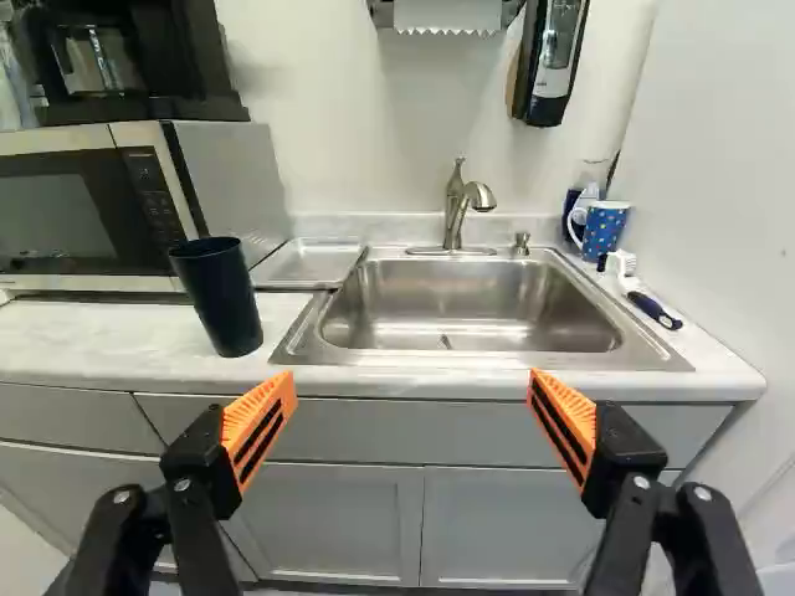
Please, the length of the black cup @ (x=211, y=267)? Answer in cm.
18.1 centimetres

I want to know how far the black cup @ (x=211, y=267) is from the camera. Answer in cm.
38.4 centimetres

